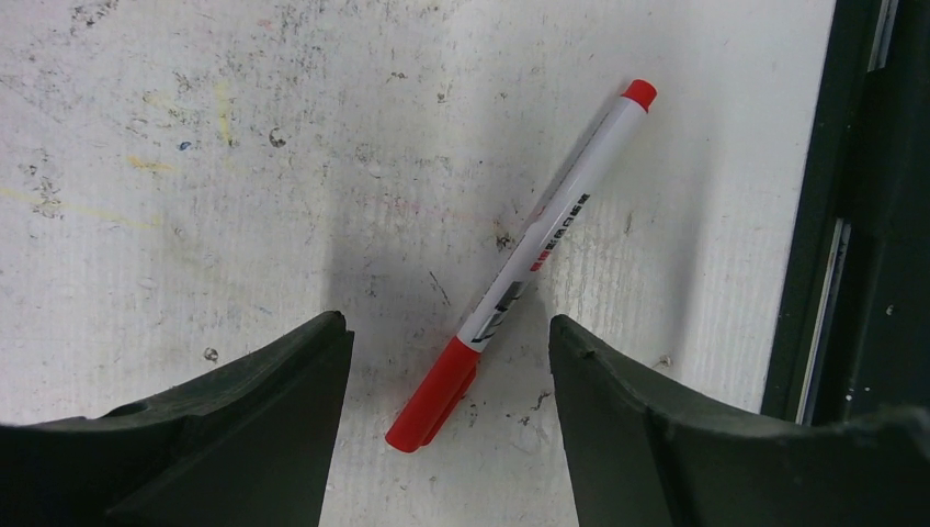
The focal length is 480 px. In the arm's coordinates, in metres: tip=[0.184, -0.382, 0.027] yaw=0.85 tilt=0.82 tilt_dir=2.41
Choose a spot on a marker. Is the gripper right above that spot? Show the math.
Marker: pixel (446, 381)
Going straight down, the gripper lands at: (447, 316)
Error right in the picture ≈ 0.000 m
Error up in the picture ≈ -0.020 m
Picture right, in the arm's axes = (cos(yaw), sin(yaw)) = (cos(0.85), sin(0.85)) = (0.660, 0.751)
Picture up, in the arm's axes = (-sin(yaw), cos(yaw)) = (-0.751, 0.660)
Move = error right × picture right + error up × picture up = 0.000 × (0.660, 0.751) + (-0.020) × (-0.751, 0.660) = (0.015, -0.013) m
Goal = tip + move = (0.184, -0.382) + (0.015, -0.013) = (0.199, -0.395) m
Length of the move = √(0.015² + (-0.013)²) = 0.01985 m
Lined up (within 0.02 m)? 0.01985 < 0.02, so yes
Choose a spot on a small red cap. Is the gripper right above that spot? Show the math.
Small red cap: pixel (641, 92)
Going straight down, the gripper lands at: (447, 316)
Error right in the picture ≈ 0.061 m
Error up in the picture ≈ 0.072 m
Picture right, in the arm's axes = (cos(yaw), sin(yaw)) = (cos(0.85), sin(0.85)) = (0.660, 0.751)
Picture up, in the arm's axes = (-sin(yaw), cos(yaw)) = (-0.751, 0.660)
Move = error right × picture right + error up × picture up = 0.061 × (0.660, 0.751) + 0.072 × (-0.751, 0.660) = (-0.014, 0.093) m
Goal = tip + move = (0.184, -0.382) + (-0.014, 0.093) = (0.170, -0.289) m
Length of the move = √((-0.014)² + 0.093²) = 0.094 m
Lined up (within 0.02 m)? 0.094 ≥ 0.02, so no
